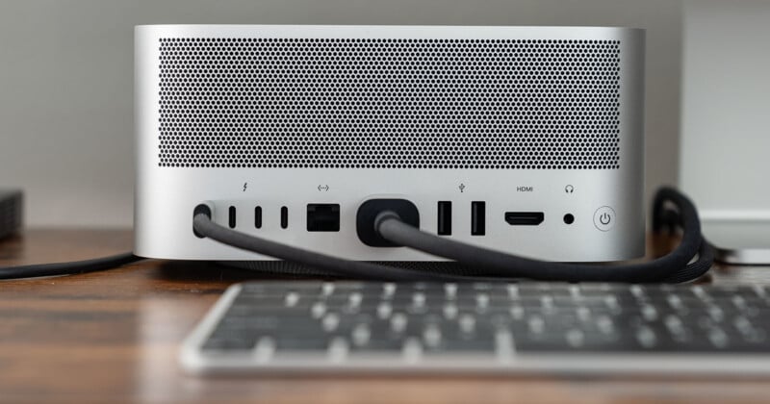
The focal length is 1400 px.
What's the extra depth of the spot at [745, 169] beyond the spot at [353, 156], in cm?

Around 13.9 cm deeper.

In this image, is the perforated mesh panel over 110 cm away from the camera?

no

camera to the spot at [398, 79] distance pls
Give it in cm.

Around 54.0 cm.

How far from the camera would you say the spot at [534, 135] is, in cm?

It's 54.1 cm away.

